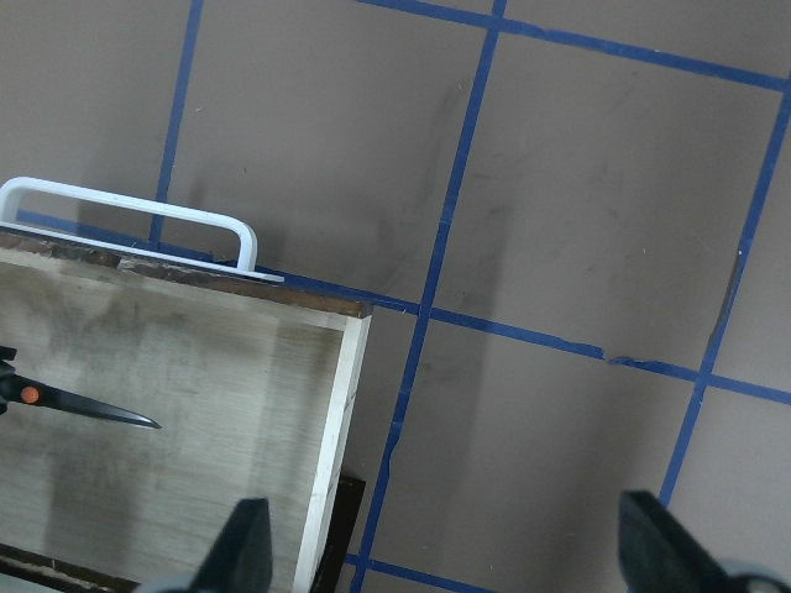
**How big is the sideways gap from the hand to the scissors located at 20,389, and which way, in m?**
0.23 left

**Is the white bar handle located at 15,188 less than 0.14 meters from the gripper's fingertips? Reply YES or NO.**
NO.

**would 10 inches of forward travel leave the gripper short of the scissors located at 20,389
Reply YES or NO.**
NO.

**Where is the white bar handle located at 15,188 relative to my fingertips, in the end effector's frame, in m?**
0.26 left, 0.11 up, 0.21 forward

